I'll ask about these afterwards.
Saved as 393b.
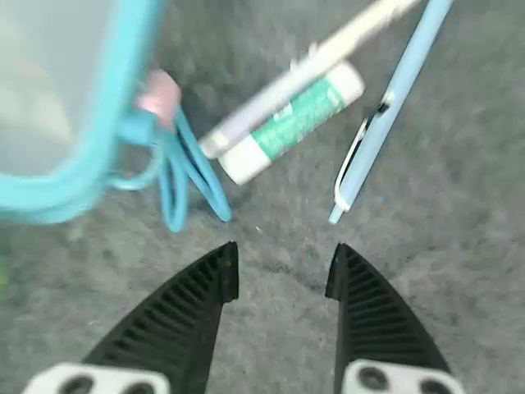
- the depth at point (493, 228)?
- 21.3 centimeters
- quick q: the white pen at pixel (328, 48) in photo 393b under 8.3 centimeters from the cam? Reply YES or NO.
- NO
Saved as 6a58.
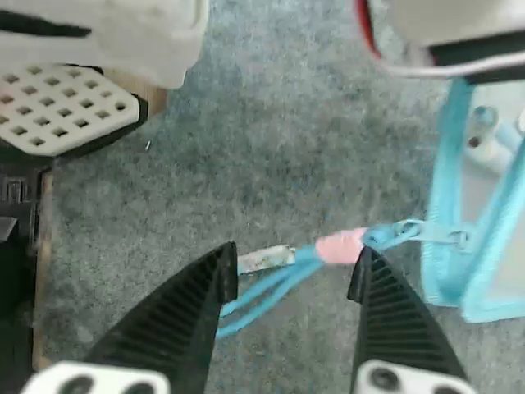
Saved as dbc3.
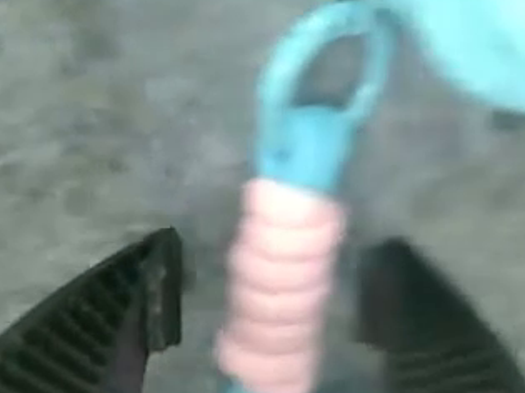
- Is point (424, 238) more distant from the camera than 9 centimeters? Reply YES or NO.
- YES
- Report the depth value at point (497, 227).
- 11.8 centimeters
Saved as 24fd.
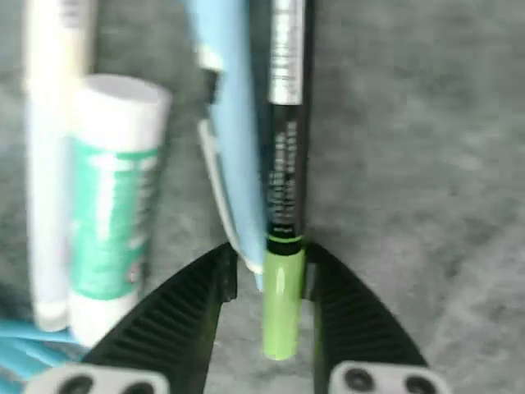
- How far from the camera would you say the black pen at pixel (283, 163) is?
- 10.6 centimeters
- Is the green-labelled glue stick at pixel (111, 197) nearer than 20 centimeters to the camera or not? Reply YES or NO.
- YES
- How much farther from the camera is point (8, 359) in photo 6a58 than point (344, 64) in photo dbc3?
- 7.8 centimeters
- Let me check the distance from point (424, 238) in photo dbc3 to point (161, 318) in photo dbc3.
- 4.2 centimeters
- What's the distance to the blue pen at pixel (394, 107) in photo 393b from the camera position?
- 20.0 centimeters
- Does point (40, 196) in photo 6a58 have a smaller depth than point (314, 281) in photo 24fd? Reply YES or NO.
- NO
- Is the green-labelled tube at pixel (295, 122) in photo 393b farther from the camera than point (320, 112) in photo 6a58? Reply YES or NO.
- NO
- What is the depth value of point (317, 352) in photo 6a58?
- 23.2 centimeters
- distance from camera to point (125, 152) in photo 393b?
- 20.5 centimeters
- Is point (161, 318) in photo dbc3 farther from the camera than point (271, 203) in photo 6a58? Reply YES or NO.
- NO
